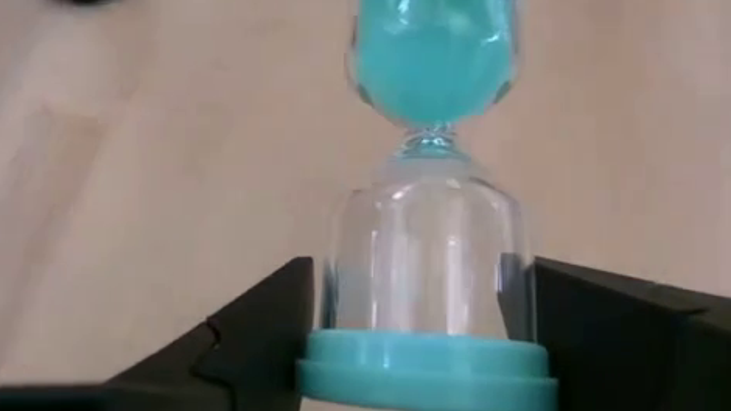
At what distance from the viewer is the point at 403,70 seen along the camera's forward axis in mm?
99

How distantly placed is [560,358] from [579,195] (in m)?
0.188

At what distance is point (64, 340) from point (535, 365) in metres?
0.195

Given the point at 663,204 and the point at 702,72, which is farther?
the point at 702,72

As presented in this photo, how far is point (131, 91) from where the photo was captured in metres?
0.236

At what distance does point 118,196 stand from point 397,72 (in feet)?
0.556

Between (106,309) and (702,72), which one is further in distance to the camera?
(702,72)

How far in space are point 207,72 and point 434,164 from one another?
18.6 cm

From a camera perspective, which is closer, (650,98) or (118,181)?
(118,181)

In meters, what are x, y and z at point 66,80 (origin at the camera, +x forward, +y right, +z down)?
(0.233, -0.139, -0.058)

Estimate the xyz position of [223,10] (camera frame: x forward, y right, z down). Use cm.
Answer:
(25.4, -7.2, -9.9)

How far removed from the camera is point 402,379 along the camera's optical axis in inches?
2.85

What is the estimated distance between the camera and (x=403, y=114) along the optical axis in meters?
0.102

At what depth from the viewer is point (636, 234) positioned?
0.253m

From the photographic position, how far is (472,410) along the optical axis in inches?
2.86

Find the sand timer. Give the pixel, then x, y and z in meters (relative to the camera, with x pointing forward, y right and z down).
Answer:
[430,150], at (0.095, 0.012, -0.010)

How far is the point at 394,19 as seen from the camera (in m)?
0.099

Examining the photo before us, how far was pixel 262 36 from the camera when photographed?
0.254 m
